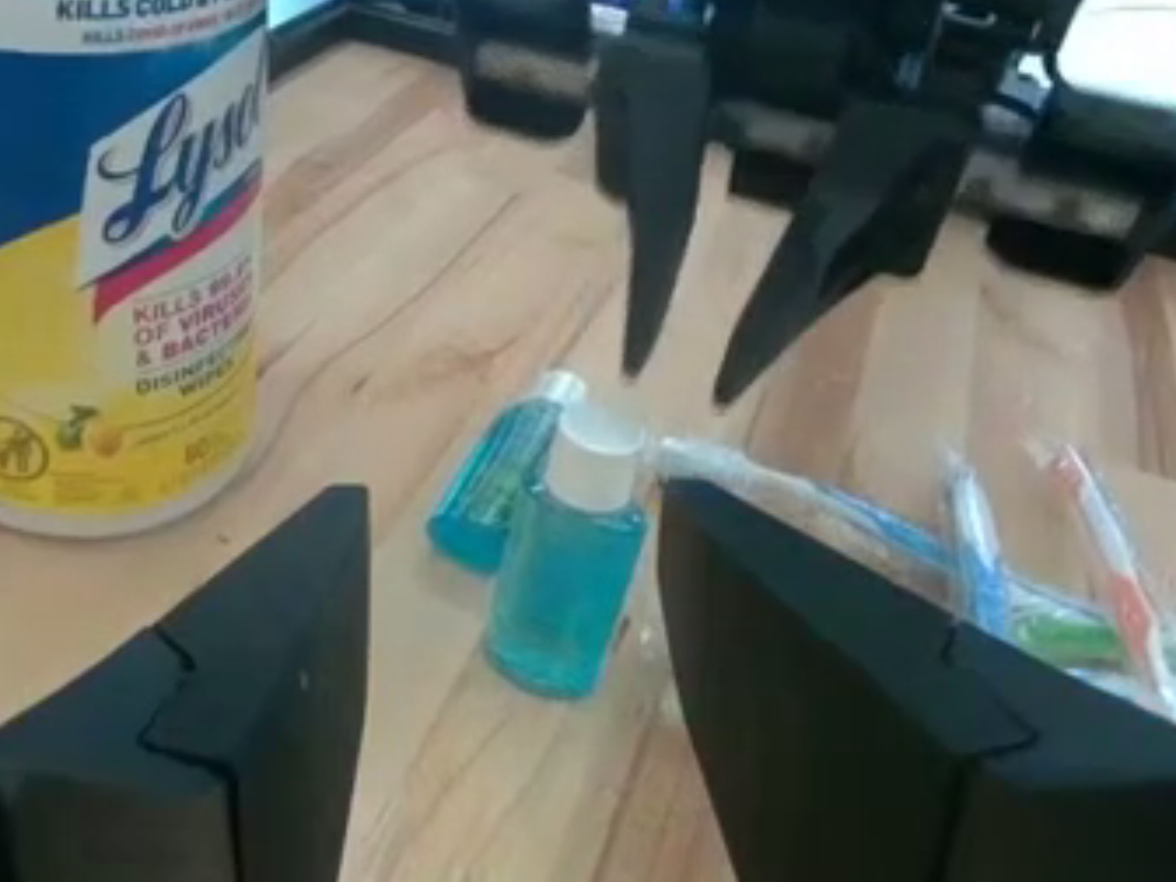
Q: Confirm or deny: the white cap at column 600, row 442 is wider than 5 centimeters. Reply YES or NO.
A: NO
Q: I'd like the distance from the camera to the white cap at column 600, row 442.
A: 28 centimeters
